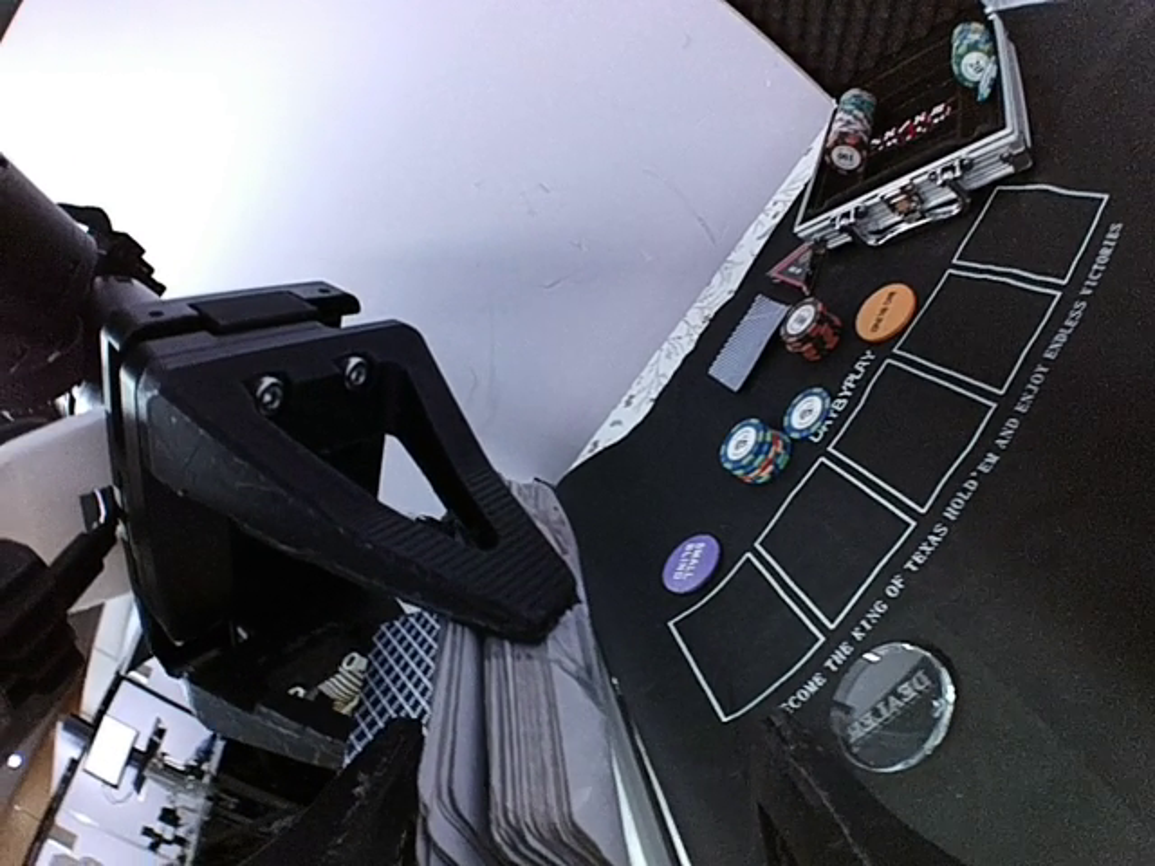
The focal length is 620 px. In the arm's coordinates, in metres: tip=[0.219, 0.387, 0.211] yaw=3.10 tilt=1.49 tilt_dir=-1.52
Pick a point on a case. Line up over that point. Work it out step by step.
Case: at (915, 184)
Where the gripper would land: (588, 743)
Gap right in the image: about 0.180 m
Gap up in the image: about 0.343 m
Image right, in the arm's axes = (cos(yaw), sin(yaw)) = (cos(3.10), sin(3.10)) = (-0.999, 0.042)
Image up, in the arm's axes = (-sin(yaw), cos(yaw)) = (-0.042, -0.999)
Move = gap right * image right + gap up * image up = 0.180 * (-0.999, 0.042) + 0.343 * (-0.042, -0.999) = (-0.194, -0.335) m
New position = tip + move = (0.219, 0.387) + (-0.194, -0.335) = (0.025, 0.052) m
Length of the move = sqrt((-0.194)^2 + (-0.335)^2) = 0.387 m
Lined up to begin with (within 0.02 m)? 0.387 >= 0.02, so no
